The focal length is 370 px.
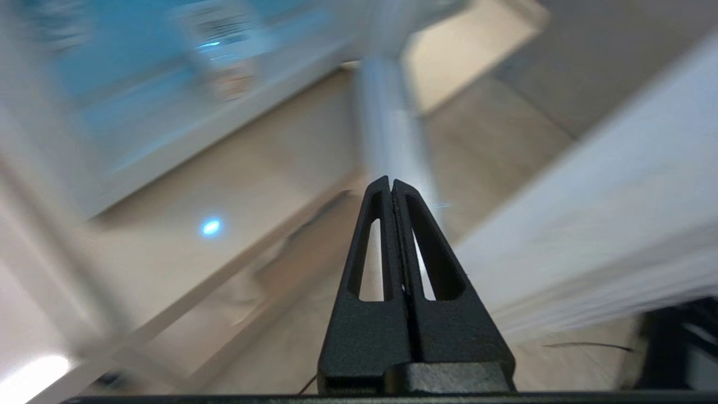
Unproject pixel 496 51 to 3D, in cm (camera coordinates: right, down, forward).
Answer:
(25.1, -29.2, 67.8)

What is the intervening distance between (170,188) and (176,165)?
25 mm

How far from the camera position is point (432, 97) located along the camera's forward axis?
1.820ft

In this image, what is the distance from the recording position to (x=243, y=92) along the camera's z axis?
0.377 metres

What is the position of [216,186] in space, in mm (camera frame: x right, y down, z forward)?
(-145, -24, 372)

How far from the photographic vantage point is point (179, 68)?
0.369 metres

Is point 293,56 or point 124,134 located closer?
point 124,134

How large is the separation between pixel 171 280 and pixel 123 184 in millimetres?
92

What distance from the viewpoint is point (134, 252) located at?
1.052 ft

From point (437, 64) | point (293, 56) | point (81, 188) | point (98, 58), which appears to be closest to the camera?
point (81, 188)

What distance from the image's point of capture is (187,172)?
14.42 inches

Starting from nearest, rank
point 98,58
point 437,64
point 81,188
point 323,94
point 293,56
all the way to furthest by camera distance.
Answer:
point 81,188, point 98,58, point 293,56, point 323,94, point 437,64

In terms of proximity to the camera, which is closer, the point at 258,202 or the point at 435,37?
the point at 258,202

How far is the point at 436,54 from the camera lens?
2.019 feet

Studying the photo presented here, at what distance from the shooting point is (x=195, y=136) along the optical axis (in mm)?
351

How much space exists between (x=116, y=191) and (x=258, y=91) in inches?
6.42

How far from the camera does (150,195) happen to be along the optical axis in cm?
34.3

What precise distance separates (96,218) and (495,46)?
2.235 ft

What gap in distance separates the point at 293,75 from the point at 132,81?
155mm

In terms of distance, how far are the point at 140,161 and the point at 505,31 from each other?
698mm

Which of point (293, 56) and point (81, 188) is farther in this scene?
point (293, 56)

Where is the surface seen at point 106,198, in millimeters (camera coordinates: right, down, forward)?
(-215, -10, 312)

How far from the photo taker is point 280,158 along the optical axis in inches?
16.05
